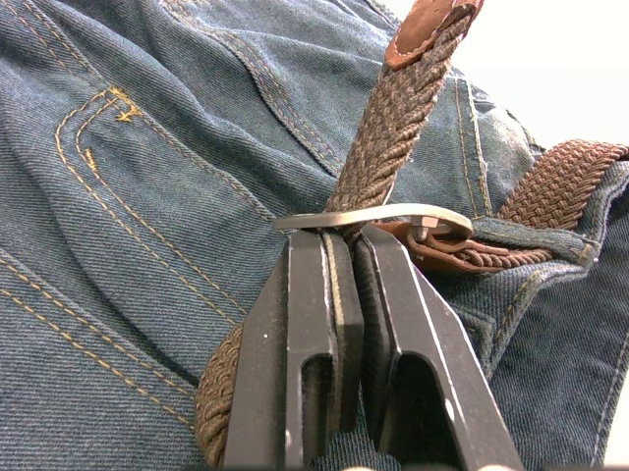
Q1. Is it the case that the buckle at pixel [378, 216] is closer to the camera than the spot at [88, 315]? Yes or no?
A1. yes

Q2. Identify the one closer to the camera: the braided belt at pixel [393, 118] or the spot at [230, 88].
A2. Going with the braided belt at pixel [393, 118].

Q3. I need the actual distance from the buckle at pixel [378, 216] to the braided belt at pixel [393, 118], not the on-screen one. I need it in inches.
A3. About 0.9 inches.

Q4. Can you measure the spot at [425, 78] to the spot at [132, 97] in inches?
A4. It's about 5.3 inches.

Q5. How far away does the spot at [52, 453] sit from the point where this was shot in inches?
A5. Its depth is about 3.9 inches.

